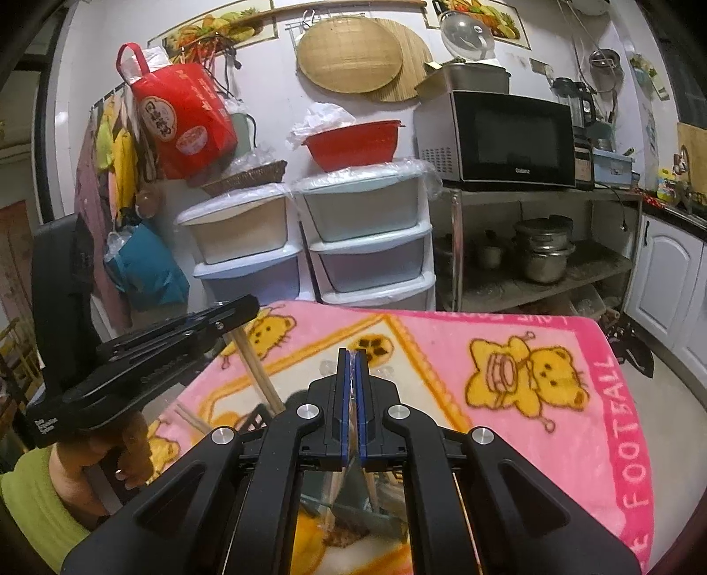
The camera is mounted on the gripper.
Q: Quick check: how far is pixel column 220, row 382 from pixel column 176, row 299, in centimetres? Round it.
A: 69 centimetres
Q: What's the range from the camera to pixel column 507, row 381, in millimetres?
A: 352 millimetres
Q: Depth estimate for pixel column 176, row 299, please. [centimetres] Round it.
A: 96 centimetres
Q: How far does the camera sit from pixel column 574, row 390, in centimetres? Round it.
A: 29 centimetres
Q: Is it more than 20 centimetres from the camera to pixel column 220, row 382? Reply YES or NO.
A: YES
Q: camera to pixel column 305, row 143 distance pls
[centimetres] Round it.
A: 67 centimetres
